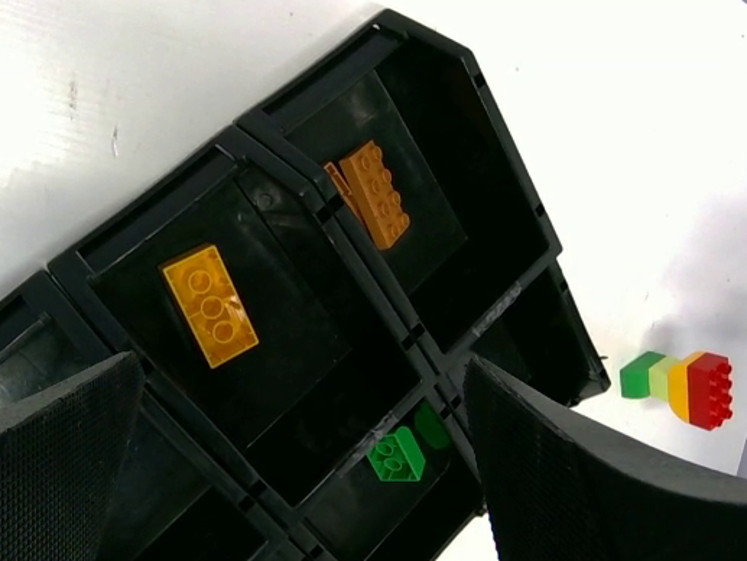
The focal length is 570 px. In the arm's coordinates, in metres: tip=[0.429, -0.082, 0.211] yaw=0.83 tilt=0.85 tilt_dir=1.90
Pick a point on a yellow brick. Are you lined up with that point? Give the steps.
Yellow brick: pixel (198, 279)
Going straight down, the gripper lands at: (148, 278)
Error right in the picture ~ 0.022 m
Error up in the picture ~ 0.001 m
Picture right, in the arm's axes = (cos(yaw), sin(yaw)) = (cos(0.83), sin(0.83)) = (0.675, 0.738)
Picture up, in the arm's axes = (-sin(yaw), cos(yaw)) = (-0.738, 0.675)
Move = error right * picture right + error up * picture up = 0.022 * (0.675, 0.738) + 0.001 * (-0.738, 0.675) = (0.014, 0.017) m
New position = tip + move = (0.429, -0.082) + (0.014, 0.017) = (0.443, -0.065) m
Distance to move = sqrt(0.014**2 + 0.017**2) = 0.022 m
Lined up (within 0.02 m)? 0.022 >= 0.02, so no
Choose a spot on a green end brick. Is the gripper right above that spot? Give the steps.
Green end brick: pixel (398, 459)
Going straight down, the gripper lands at: (148, 278)
Error right in the picture ~ 0.164 m
Error up in the picture ~ -0.135 m
Picture right, in the arm's axes = (cos(yaw), sin(yaw)) = (cos(0.83), sin(0.83)) = (0.675, 0.738)
Picture up, in the arm's axes = (-sin(yaw), cos(yaw)) = (-0.738, 0.675)
Move = error right * picture right + error up * picture up = 0.164 * (0.675, 0.738) + (-0.135) * (-0.738, 0.675) = (0.210, 0.030) m
New position = tip + move = (0.429, -0.082) + (0.210, 0.030) = (0.639, -0.052) m
Distance to move = sqrt(0.210**2 + 0.030**2) = 0.212 m
Lined up (within 0.02 m)? 0.212 >= 0.02, so no
